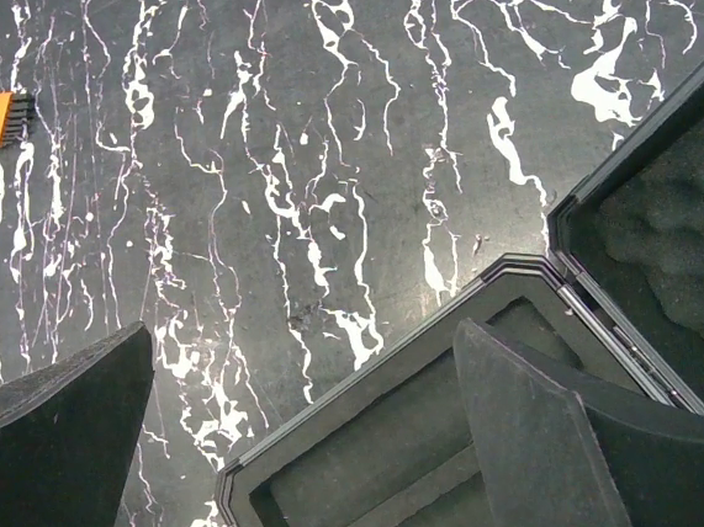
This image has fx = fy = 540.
How far does the case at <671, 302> sit to either side of the jaws, in inches?
Answer: Right by 5.8 in.
Going 1 in along the direction the fingers point: short of the case still? (Y/N)
Answer: Y.
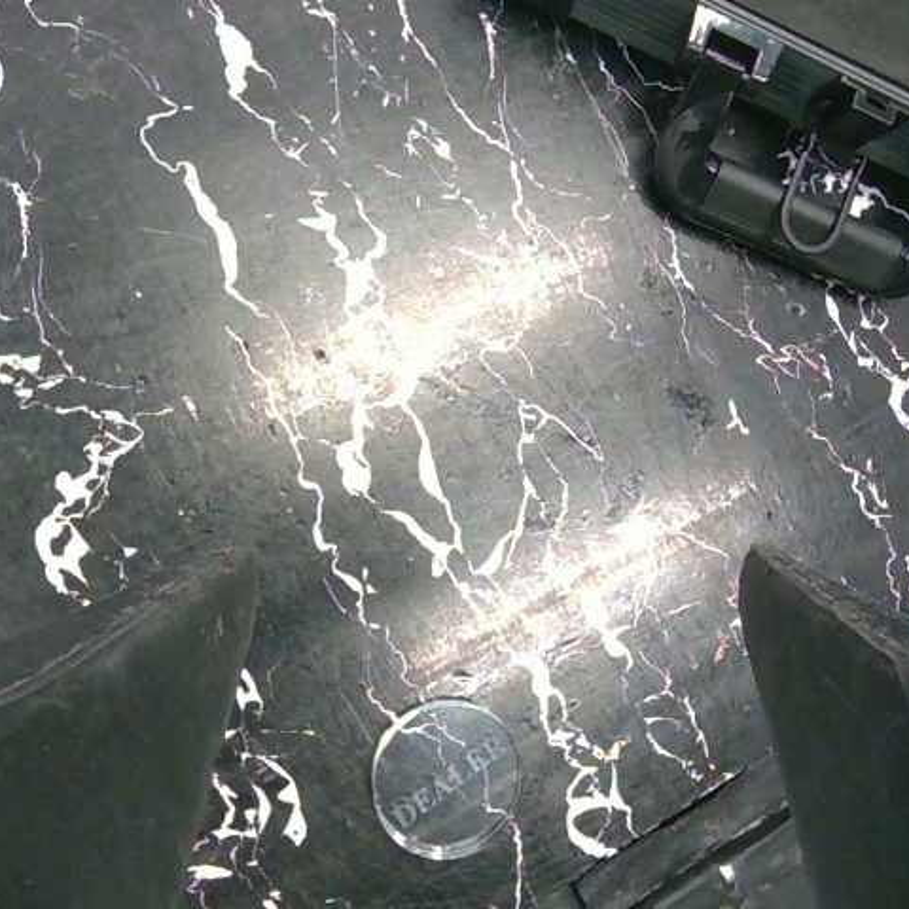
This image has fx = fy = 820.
How far does the case handle at <887, 264> sit to either side of the jaws, in inches?
Answer: Right by 6.4 in.
Going 6 in along the direction the fingers point: short of the case handle at <887, 264> still? (Y/N)
Answer: Y.
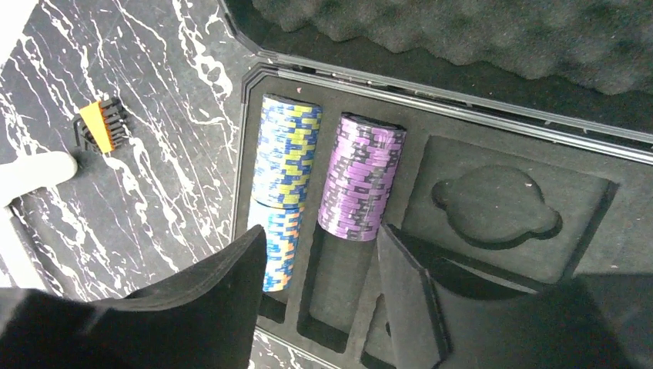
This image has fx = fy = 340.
How far does the case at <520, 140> sit to either side of the jaws, in inches?
Answer: Right by 3.9 in.
Going 2.6 in along the direction the fingers point: short of the case still? (Y/N)
Answer: N.
